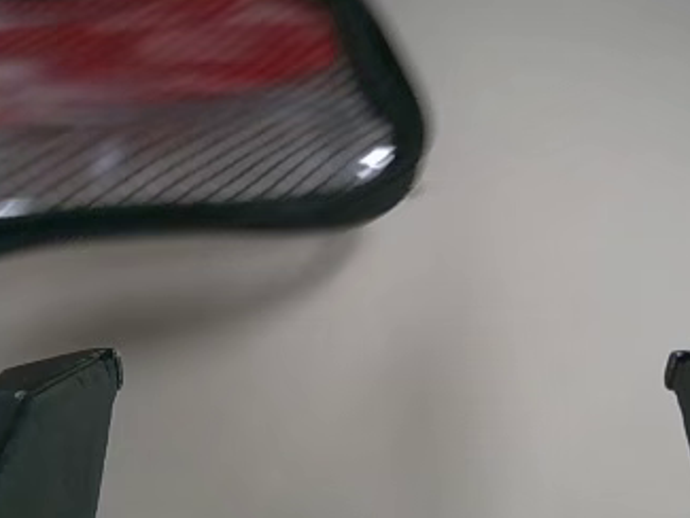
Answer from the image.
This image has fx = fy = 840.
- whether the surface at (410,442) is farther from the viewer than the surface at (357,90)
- no
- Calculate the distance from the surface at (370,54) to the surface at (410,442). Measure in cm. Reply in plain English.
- The distance is about 10.1 cm.
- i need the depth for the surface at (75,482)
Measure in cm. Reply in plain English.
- 8.4 cm or so.
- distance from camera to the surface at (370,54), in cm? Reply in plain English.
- Estimated at 21.5 cm.
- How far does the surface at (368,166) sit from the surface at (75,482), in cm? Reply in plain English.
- I get 11.8 cm.
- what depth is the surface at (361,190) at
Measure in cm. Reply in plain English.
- The camera is 18.1 cm from the surface at (361,190).
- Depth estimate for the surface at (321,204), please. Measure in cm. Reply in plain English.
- Roughly 17.6 cm from the viewpoint.
